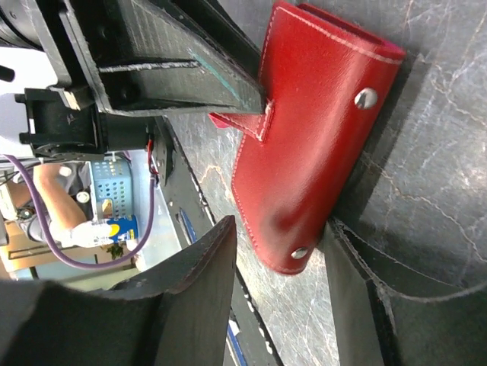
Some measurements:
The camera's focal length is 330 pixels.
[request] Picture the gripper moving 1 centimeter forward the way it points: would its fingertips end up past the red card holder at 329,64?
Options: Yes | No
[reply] No
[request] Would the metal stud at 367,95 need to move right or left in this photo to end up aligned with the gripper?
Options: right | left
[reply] left
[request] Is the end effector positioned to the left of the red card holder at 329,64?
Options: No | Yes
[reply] Yes
